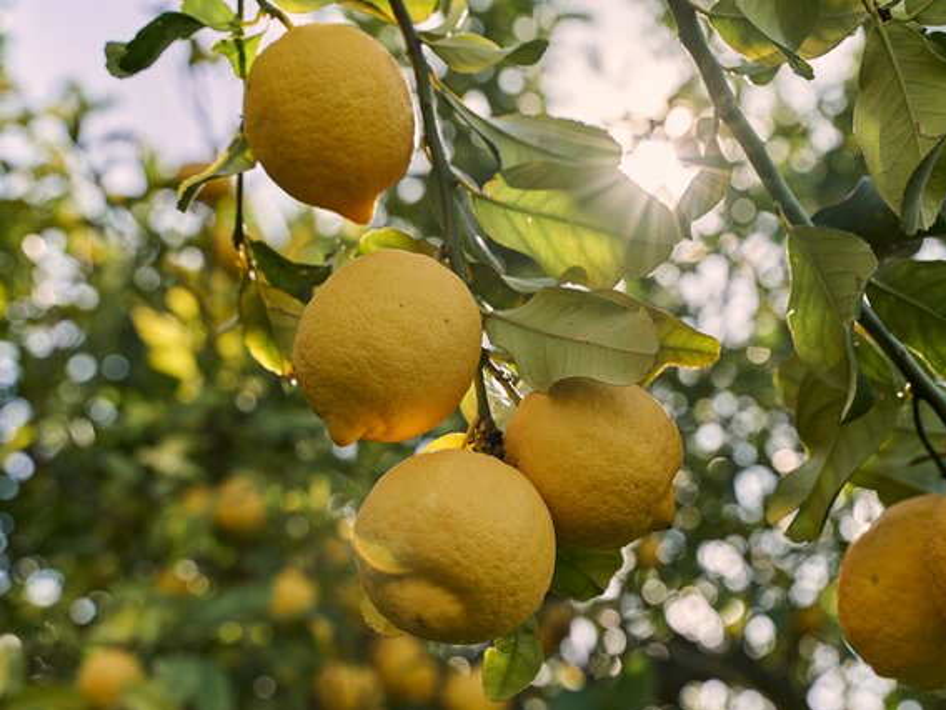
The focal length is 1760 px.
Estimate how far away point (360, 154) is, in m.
0.663
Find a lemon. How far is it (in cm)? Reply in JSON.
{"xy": [330, 117], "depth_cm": 65.6}
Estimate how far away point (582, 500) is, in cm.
60.1
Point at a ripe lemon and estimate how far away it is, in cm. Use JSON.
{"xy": [455, 547], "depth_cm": 57.3}
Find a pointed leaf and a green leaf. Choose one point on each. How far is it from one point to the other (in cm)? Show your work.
Pointed leaf: at (905, 105), depth ≈ 61.4 cm
Green leaf: at (582, 227), depth ≈ 68.1 cm
Offset across the image ≈ 11.7 cm
Depth offset = 68.1 − 61.4 = 6.7 cm
Total distance = √(offset across the image² + depth offset²) = √(11.7² + 6.7²) = 13.5 cm
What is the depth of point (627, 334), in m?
0.618
